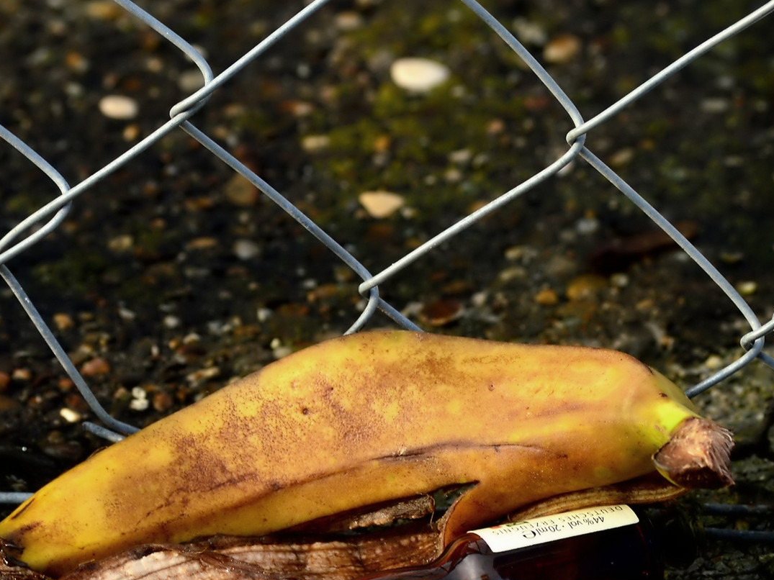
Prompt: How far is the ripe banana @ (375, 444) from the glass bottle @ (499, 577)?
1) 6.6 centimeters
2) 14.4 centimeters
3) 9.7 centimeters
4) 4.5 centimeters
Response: 4

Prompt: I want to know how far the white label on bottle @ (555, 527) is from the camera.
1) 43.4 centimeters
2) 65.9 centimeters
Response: 1

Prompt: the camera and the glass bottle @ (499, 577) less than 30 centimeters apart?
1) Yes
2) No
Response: 2

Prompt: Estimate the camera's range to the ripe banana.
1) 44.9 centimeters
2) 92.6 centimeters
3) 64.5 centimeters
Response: 1

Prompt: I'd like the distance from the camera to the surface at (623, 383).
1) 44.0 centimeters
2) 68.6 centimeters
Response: 1

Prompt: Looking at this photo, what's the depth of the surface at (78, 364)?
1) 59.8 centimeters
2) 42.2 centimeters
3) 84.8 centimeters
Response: 1

